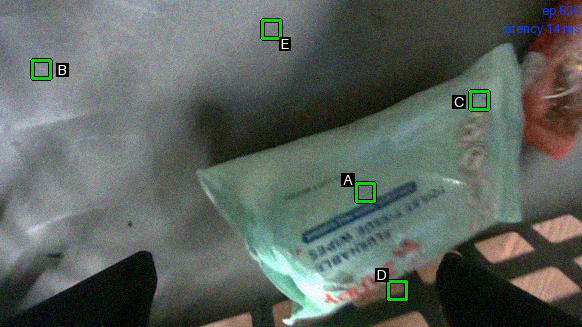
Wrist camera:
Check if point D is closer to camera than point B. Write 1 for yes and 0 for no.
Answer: 0
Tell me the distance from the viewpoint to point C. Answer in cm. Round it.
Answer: 11
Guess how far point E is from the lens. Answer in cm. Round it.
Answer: 11
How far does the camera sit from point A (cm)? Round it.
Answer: 11
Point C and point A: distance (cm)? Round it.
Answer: 6
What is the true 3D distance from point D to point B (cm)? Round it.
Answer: 16
